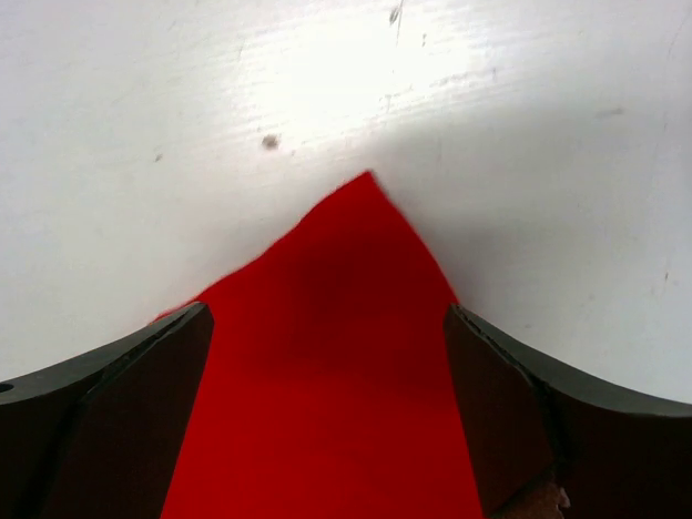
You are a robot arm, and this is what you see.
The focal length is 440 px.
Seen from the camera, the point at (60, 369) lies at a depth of 8.8 cm.
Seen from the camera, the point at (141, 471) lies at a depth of 10.0 cm.
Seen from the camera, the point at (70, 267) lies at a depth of 22.9 cm.
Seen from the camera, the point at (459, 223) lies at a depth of 19.6 cm.
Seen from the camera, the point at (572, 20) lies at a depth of 16.9 cm.
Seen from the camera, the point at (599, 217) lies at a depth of 18.8 cm.
